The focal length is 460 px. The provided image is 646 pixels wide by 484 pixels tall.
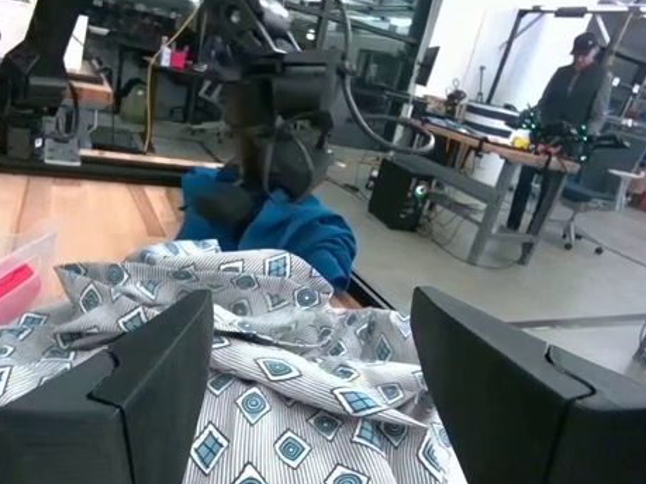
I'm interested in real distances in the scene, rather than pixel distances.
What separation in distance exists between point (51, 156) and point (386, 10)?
4812 mm

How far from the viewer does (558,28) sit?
12.087 ft

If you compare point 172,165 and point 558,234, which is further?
point 558,234

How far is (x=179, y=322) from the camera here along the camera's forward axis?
0.082 meters

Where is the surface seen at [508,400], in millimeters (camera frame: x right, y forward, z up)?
(28, 72, -24)

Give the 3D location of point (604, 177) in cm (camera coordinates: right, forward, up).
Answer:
(219.7, 380.8, 50.3)

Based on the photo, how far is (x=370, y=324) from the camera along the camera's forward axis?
0.383 metres

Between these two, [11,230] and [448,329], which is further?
[11,230]

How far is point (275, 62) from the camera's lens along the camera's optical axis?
446 millimetres

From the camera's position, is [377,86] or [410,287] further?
[377,86]

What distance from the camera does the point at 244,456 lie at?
7.60 inches

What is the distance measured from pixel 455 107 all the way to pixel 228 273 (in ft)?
11.919

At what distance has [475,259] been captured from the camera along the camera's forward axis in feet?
10.610

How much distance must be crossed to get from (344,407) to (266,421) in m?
0.037

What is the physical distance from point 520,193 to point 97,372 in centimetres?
371.6

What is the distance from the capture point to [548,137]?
3185 millimetres

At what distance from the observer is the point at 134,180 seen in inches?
28.32

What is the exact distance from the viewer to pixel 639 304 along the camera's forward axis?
3.320 m

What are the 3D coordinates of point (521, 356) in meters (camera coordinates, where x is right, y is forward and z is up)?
(0.030, 0.073, -0.017)

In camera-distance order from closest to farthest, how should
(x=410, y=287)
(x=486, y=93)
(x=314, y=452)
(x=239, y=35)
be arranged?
1. (x=314, y=452)
2. (x=239, y=35)
3. (x=410, y=287)
4. (x=486, y=93)

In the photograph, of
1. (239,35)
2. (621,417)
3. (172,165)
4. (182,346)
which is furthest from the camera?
(172,165)

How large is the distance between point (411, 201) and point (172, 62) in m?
2.175

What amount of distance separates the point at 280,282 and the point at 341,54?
26.7 cm
